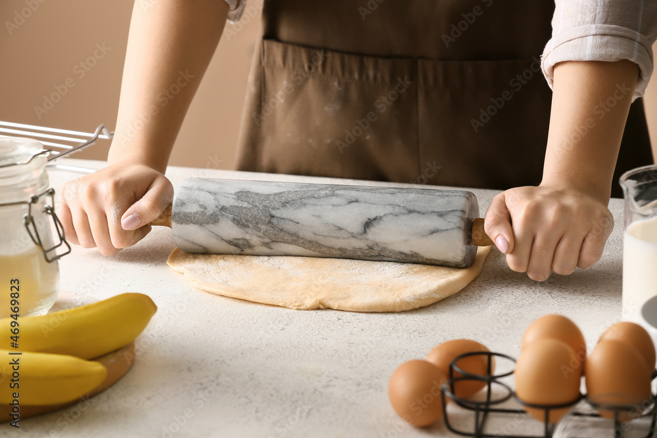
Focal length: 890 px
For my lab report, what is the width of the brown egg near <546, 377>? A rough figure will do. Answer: roughly 4 centimetres
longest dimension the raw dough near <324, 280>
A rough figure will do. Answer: close to 26 centimetres
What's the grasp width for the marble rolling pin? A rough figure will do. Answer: roughly 6 centimetres
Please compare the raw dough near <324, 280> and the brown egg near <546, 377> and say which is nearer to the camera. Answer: The brown egg is nearer the lens.
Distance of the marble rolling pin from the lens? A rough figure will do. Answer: Looks like 79 centimetres.
